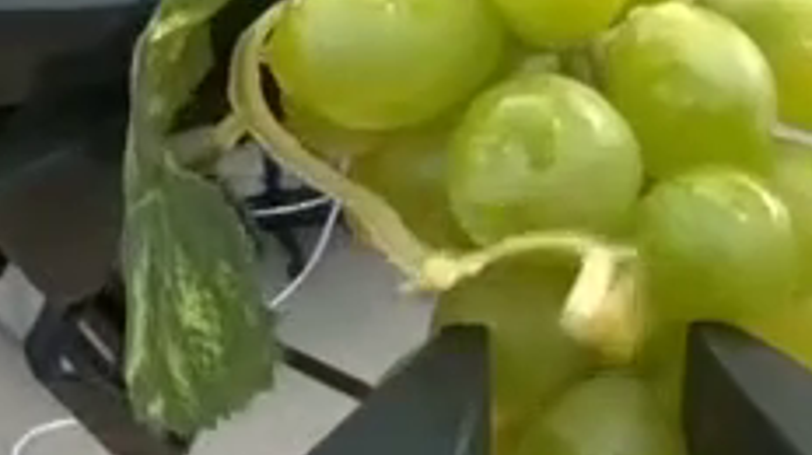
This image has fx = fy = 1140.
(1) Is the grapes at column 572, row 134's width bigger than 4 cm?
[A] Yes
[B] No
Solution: [B] No
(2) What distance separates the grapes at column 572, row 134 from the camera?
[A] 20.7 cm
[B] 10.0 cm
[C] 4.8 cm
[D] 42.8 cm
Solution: [B] 10.0 cm
